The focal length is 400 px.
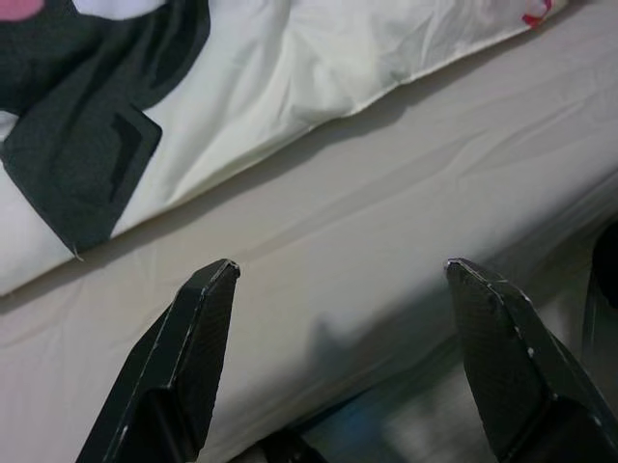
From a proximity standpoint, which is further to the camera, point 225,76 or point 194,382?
point 225,76

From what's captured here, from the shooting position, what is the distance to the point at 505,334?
0.078 meters

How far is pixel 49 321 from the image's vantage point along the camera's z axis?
0.611ft

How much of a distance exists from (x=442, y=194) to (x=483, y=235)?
0.108ft

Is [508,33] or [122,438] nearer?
[122,438]

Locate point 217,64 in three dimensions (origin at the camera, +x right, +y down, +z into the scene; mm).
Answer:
(-47, -84, 195)

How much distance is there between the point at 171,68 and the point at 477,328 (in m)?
0.185

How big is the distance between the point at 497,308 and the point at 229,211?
0.499ft

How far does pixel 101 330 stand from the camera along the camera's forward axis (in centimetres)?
18.7

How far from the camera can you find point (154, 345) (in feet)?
0.242

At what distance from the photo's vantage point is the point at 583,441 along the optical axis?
6.3 centimetres

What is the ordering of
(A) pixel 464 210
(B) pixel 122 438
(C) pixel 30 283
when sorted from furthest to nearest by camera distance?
(A) pixel 464 210
(C) pixel 30 283
(B) pixel 122 438

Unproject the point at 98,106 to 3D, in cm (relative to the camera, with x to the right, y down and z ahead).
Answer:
(-10.2, -6.1, 18.8)

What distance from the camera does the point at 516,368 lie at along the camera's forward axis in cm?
7.4

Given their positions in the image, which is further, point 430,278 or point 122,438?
point 430,278

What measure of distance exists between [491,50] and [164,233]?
23.0 centimetres

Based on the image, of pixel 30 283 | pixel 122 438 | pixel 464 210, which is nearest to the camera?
pixel 122 438

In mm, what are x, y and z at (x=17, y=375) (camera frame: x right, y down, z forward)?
(-135, 65, 180)

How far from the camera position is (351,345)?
207 mm

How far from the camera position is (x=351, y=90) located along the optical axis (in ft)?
0.677

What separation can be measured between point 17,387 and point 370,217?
0.187 metres

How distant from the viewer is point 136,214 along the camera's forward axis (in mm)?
186

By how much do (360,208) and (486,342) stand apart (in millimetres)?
138
